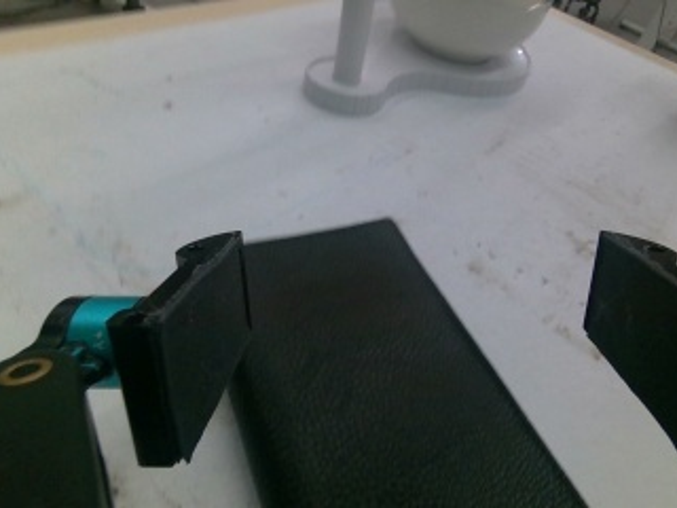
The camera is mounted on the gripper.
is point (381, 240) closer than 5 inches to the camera No
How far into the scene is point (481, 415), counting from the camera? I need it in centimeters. About 16 centimeters
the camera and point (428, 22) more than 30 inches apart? No
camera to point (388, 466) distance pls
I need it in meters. About 0.14 meters
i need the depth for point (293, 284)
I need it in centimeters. About 19 centimeters
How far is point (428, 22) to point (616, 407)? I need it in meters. About 0.30 meters
